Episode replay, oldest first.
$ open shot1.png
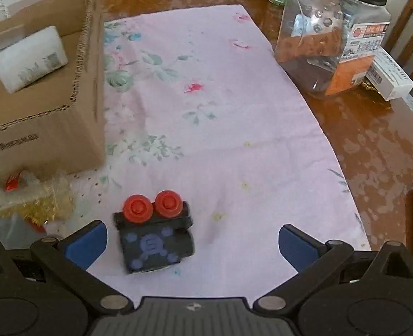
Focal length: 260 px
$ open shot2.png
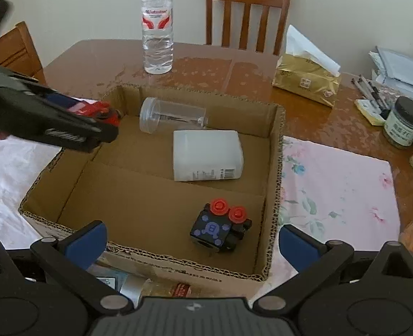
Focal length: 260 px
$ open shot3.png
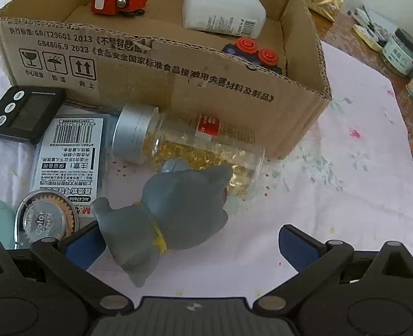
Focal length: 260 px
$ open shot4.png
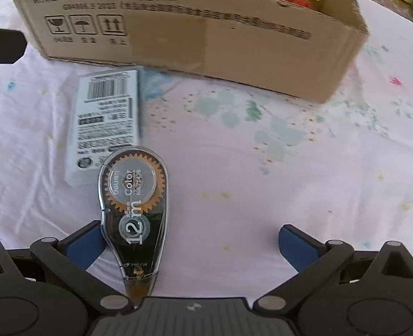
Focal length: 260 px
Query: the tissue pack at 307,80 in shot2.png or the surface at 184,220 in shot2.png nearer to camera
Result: the surface at 184,220 in shot2.png
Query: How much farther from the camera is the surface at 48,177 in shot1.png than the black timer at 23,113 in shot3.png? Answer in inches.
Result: 1.4 inches
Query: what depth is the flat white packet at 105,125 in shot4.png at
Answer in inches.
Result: 6.5 inches
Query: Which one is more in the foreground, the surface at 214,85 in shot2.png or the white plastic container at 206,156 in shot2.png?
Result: the white plastic container at 206,156 in shot2.png
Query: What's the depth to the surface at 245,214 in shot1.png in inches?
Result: 8.0 inches
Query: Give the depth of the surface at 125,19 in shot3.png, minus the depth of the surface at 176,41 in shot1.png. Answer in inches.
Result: -3.0 inches
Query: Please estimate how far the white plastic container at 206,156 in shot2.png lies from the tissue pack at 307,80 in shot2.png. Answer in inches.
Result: 11.4 inches
